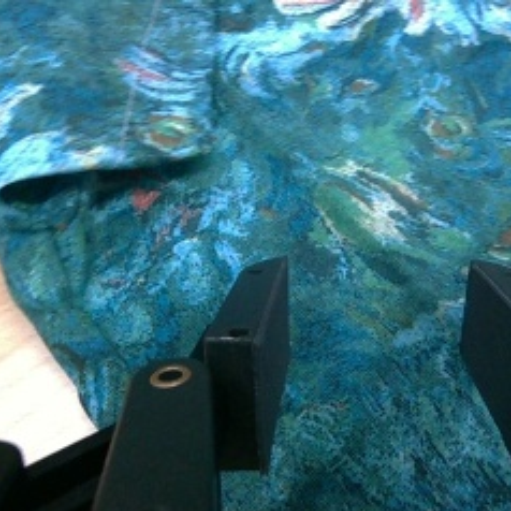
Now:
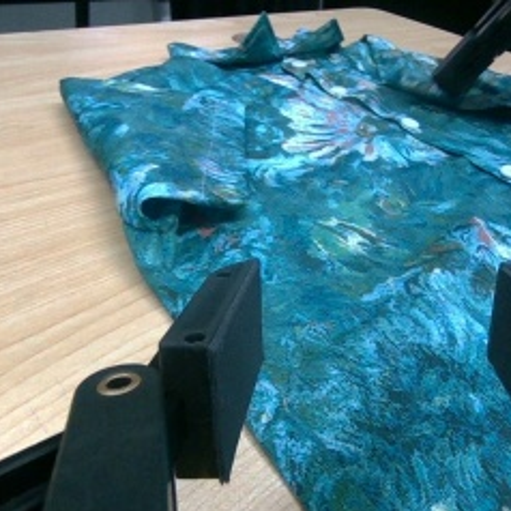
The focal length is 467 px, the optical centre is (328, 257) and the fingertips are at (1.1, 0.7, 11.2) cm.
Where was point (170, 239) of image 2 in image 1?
[72, 238]
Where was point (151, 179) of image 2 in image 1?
[21, 127]
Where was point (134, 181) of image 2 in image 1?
out of view
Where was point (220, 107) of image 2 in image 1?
out of view
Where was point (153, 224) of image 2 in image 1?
[35, 220]
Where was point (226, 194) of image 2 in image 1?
[170, 135]
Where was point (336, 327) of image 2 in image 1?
[351, 409]
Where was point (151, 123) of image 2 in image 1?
out of view
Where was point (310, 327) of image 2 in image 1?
[308, 414]
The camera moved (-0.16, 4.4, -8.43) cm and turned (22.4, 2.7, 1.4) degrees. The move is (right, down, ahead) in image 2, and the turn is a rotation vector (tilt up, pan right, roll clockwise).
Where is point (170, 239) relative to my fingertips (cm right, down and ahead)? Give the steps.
Match in image 1: (72, 238)
Lens distortion: small
With the camera's turn undone = (72, 238) rotated by (-22.4, -2.7, -1.4) degrees = (26, 437)
Disparity in y = 437 - 239 = 198 px
Pixels from centre = 437 - 257 = 180 px
Depth = (focal length · move down - pixels from centre · move ahead) / disparity = (467 · 4.4 - 180 · (-8.43)) / 198 = (2054.8 - (-1517.4)) / 198 = 3572.2 / 198 = 18.0 cm
Right of the camera = (x - centre x) · depth / focal length = (170 - 328) · 18.0 / 467 = -6.1 cm
Down from the camera = (y - centre y) · depth / focal length = (239 - 257) · 18.0 / 467 = -0.7 cm
From the fingertips = (right, down, depth) - fingertips = (-6.1, -0.7, 18.0) - (1.1, 0.7, 11.2) = (-7.2, -1.4, 6.8) cm
Between the fingers? no
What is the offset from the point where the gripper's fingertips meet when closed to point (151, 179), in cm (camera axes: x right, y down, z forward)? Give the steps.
Match in image 1: (21, 127)
Lens distortion: small
With the camera's turn undone = (21, 127) rotated by (-22.4, -2.7, -1.4) degrees = (-3, 320)
Disparity in x = -3 - 151 = -154 px
Pixels from centre = -3 - 328 = -331 px
Depth = (focal length · move right - pixels from centre · move ahead) / disparity = (467 · (-0.16) - (-331) · (-8.43)) / (-154) = (-74.72 - 2790.33) / (-154) = -2865.05 / (-154) = 18.6 cm
Right of the camera = (x - centre x) · depth / focal length = (151 - 328) · 18.6 / 467 = -7.0 cm
Down from the camera = (y - centre y) · depth / focal length = (179 - 257) · 18.6 / 467 = -3.1 cm
From the fingertips = (right, down, depth) - fingertips = (-7.0, -3.1, 18.6) - (1.1, 0.7, 11.2) = (-8.1, -3.8, 7.4) cm
Between the fingers? no
